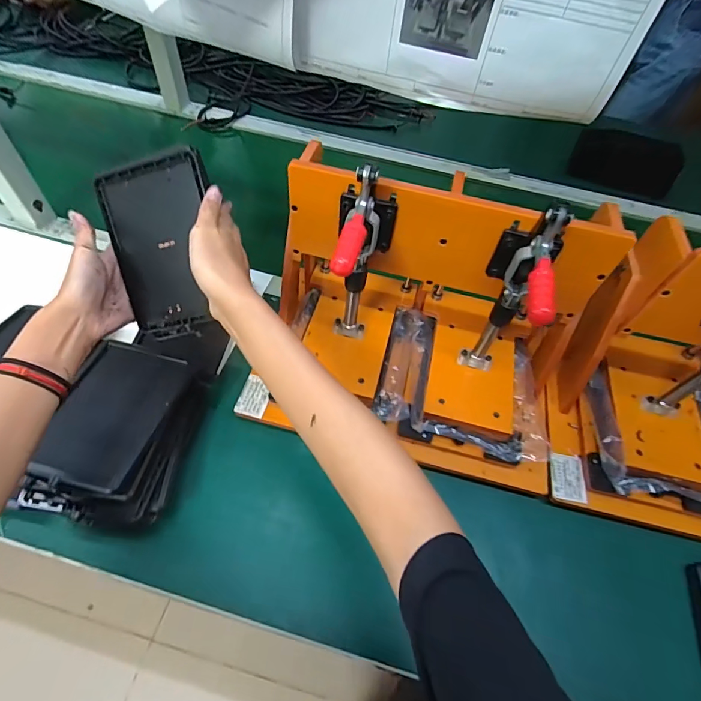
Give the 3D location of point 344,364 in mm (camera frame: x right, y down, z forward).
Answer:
(-8, 16, 493)

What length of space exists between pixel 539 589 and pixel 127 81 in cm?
132.1

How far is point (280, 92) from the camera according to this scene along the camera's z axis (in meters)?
0.972

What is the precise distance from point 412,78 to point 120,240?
33.6cm

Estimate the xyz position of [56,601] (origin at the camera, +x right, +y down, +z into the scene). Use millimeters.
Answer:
(-700, 596, 969)

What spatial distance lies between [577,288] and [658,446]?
20.2cm

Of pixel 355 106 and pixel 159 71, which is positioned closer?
pixel 159 71

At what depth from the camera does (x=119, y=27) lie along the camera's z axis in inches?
41.69

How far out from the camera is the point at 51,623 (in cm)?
95.3

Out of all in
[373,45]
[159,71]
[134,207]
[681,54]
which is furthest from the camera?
[681,54]

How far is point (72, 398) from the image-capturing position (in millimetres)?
438

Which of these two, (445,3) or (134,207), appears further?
(134,207)

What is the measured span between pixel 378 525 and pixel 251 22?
0.437m

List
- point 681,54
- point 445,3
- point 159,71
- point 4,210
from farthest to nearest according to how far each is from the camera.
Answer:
point 681,54 > point 159,71 > point 4,210 > point 445,3

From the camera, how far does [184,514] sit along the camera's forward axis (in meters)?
0.475

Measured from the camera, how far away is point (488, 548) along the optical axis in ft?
1.466

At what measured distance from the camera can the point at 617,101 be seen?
4.042 feet

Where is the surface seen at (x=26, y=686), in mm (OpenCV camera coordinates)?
(-713, 739, 897)

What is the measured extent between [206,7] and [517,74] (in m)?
0.292

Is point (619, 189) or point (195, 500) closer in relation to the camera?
point (195, 500)

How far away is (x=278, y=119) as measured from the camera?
94.8 cm

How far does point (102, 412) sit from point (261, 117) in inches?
31.26

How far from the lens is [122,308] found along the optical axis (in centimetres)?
42.4
